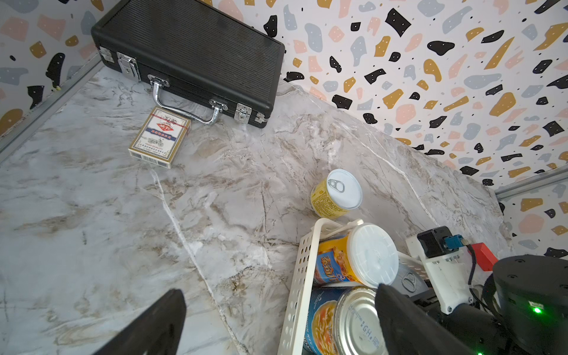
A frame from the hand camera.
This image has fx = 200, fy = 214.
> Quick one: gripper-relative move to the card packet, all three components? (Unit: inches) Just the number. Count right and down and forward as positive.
[-7.5, -0.2, 9.8]
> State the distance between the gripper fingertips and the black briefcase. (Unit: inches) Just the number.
15.4
